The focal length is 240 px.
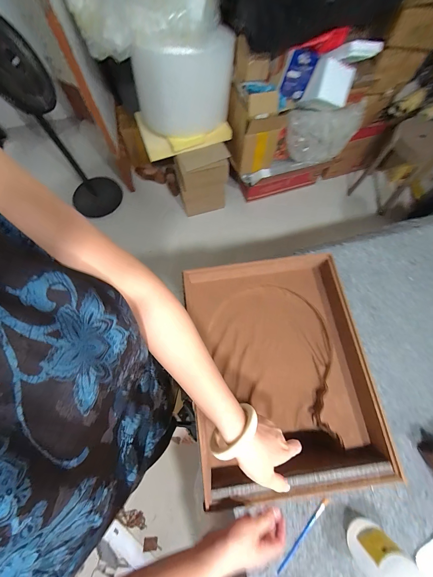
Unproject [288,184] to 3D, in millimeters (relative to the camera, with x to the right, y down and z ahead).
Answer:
(423, -610, 1386)

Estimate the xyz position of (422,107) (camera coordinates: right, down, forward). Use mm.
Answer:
(1067, -937, 1219)

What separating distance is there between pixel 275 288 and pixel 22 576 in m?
0.540

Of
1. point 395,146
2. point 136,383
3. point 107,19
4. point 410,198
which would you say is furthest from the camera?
point 410,198

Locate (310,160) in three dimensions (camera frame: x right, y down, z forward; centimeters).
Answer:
(49.9, -67.9, 124.9)

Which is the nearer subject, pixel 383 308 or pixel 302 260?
pixel 302 260

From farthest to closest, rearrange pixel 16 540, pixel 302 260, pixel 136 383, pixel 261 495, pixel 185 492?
1. pixel 185 492
2. pixel 302 260
3. pixel 261 495
4. pixel 136 383
5. pixel 16 540

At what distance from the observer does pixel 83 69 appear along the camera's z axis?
1.005 meters

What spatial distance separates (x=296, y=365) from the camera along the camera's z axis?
1.766 feet

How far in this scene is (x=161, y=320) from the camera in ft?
1.035

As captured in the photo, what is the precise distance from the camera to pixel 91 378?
0.637 ft

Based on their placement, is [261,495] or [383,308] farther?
[383,308]

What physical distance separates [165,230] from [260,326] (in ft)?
4.846

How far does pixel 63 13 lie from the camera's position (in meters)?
0.888

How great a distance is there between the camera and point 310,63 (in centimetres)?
87.8

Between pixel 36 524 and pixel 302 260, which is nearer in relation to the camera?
pixel 36 524

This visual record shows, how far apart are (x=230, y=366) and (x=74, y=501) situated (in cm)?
39.2

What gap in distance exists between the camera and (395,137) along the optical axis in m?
1.339

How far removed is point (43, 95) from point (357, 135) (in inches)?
61.79

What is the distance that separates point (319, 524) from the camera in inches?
19.70

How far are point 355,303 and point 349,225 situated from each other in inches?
37.52

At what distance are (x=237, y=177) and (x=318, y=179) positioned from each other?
685 millimetres

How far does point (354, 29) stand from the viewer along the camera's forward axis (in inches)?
30.80
